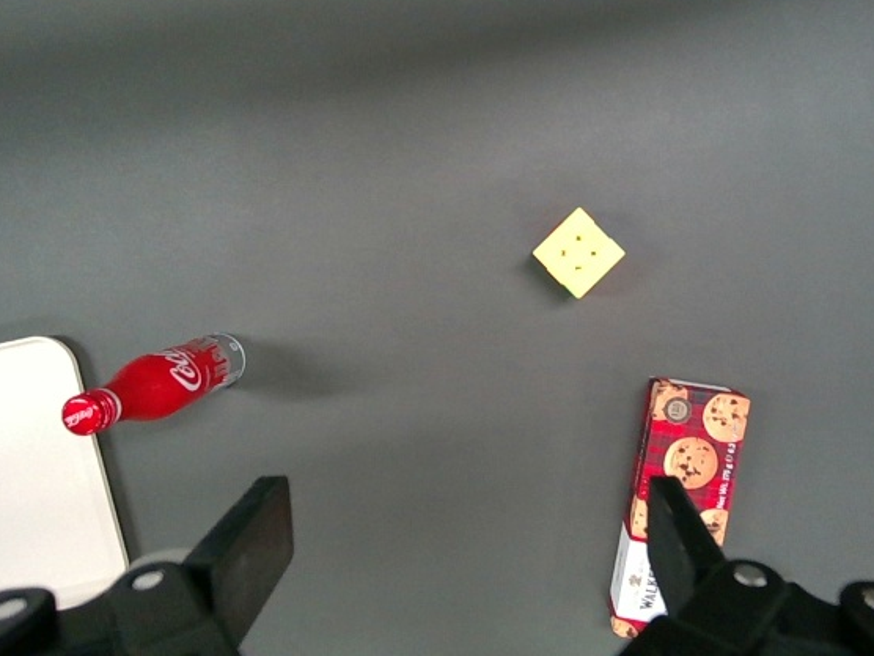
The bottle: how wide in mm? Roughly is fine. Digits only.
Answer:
50
